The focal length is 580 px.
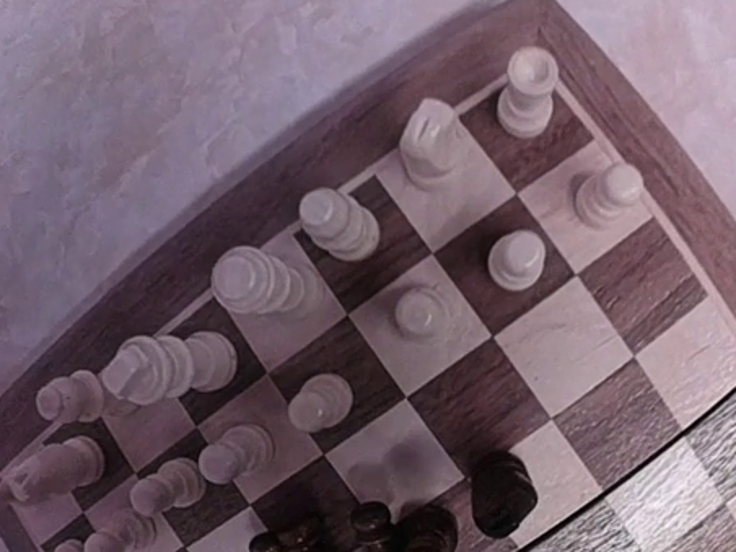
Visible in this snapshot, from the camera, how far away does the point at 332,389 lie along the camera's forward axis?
0.524 ft

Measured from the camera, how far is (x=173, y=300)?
180mm

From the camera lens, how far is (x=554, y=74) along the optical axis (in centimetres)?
13.6

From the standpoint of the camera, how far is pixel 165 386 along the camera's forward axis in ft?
0.431

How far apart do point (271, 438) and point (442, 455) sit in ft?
0.170

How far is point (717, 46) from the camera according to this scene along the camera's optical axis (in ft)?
0.599

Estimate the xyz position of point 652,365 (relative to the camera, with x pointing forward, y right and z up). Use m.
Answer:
(0.153, 0.083, -0.026)

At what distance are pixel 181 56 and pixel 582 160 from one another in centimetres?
16.0

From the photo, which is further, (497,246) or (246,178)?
(246,178)

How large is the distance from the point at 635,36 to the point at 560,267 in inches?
4.04

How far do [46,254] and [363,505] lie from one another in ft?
0.549

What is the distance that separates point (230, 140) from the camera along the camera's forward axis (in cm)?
20.9

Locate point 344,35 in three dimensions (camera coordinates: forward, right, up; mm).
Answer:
(206, -10, 91)

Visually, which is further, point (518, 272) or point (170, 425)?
point (170, 425)

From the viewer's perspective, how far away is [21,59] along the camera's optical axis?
0.764ft

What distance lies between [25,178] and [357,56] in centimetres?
15.5

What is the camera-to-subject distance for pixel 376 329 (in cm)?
16.8

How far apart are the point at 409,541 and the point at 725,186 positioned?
16.2cm

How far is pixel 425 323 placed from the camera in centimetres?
15.9

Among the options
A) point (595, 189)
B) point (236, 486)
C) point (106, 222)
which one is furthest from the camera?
point (106, 222)

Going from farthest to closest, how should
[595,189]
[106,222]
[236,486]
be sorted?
[106,222] → [236,486] → [595,189]

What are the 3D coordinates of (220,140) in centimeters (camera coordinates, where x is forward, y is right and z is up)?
(20.9, -5.6, 5.1)

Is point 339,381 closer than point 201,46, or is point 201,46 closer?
point 339,381
